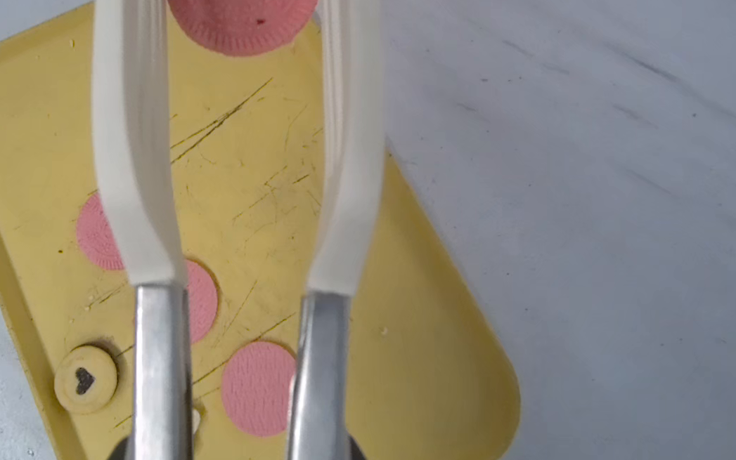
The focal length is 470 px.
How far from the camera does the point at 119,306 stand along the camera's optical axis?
229mm

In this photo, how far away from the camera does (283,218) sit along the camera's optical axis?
26.5cm

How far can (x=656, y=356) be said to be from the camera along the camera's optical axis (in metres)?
0.32

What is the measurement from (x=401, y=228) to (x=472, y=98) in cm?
9.4

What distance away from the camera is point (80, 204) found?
0.753ft

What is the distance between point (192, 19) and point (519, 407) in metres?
0.24

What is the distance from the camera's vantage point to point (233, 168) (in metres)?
0.26

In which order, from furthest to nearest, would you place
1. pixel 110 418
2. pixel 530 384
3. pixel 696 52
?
pixel 696 52 > pixel 530 384 > pixel 110 418

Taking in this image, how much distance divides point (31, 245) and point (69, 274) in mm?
26

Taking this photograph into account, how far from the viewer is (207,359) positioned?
0.790 ft

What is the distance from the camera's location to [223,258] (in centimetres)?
25.1

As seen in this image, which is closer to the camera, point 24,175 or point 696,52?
point 24,175

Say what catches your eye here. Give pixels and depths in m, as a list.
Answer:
- flat yellow rectangular tray (420,354): 0.277 m

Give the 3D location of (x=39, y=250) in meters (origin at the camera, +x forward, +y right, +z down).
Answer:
(0.219, -0.175, 0.012)

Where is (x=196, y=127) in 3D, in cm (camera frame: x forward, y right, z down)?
(25.6, -9.9, -5.5)

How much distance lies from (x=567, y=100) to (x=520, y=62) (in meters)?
0.04

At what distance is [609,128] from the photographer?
0.34 metres

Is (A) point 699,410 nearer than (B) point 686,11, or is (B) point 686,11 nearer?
(A) point 699,410
